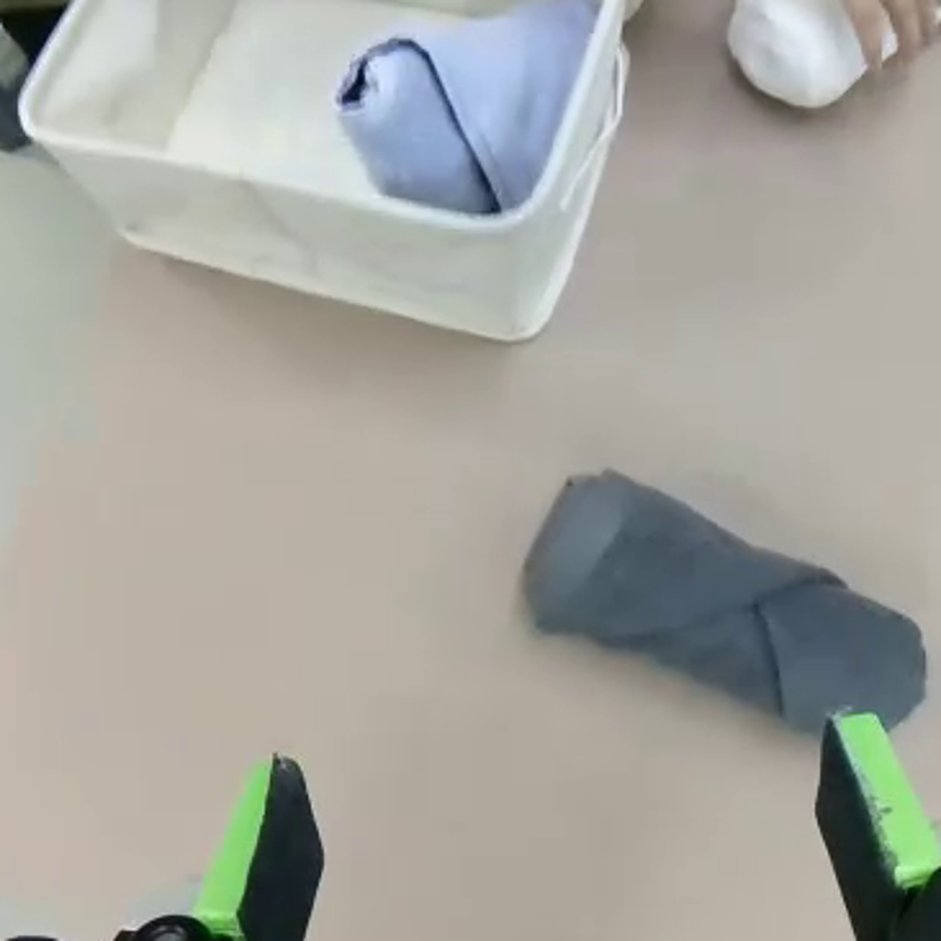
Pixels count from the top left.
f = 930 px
Prompt: How broad is the dark grey towel at (628, 569)? Tell me briefly.
Response: Around 6.8 cm across.

